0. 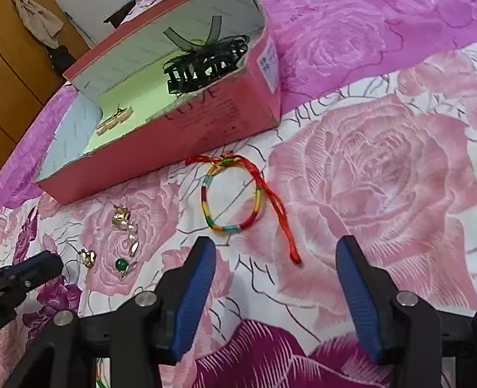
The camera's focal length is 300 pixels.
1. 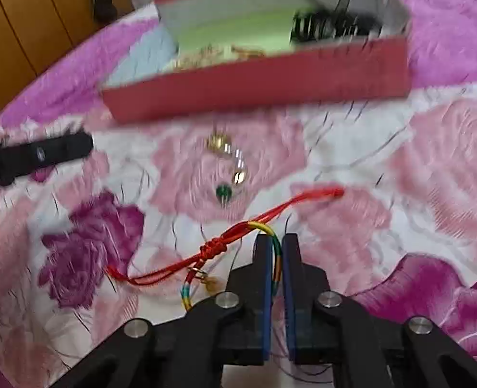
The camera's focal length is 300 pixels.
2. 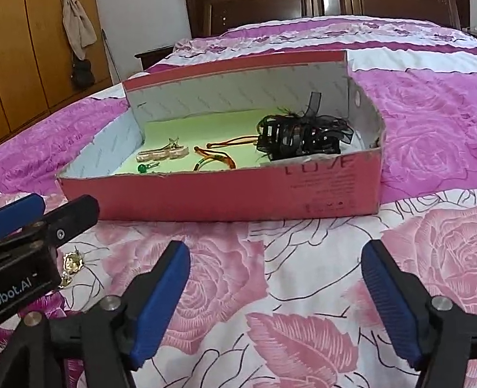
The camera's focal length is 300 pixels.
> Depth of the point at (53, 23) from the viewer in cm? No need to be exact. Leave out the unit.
159
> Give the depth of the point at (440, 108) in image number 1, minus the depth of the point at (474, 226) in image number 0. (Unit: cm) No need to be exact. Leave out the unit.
7
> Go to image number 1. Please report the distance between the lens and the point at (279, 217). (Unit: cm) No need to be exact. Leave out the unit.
15
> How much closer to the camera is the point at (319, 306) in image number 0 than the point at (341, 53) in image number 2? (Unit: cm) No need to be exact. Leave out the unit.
14
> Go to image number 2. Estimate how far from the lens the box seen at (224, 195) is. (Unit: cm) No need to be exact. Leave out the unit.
20
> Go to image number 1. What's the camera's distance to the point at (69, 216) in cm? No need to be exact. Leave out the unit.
20
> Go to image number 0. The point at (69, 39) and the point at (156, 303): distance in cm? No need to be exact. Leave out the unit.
265
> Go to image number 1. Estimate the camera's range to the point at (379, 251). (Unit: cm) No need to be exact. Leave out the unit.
12
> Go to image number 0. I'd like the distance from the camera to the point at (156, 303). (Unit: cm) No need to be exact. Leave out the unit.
8
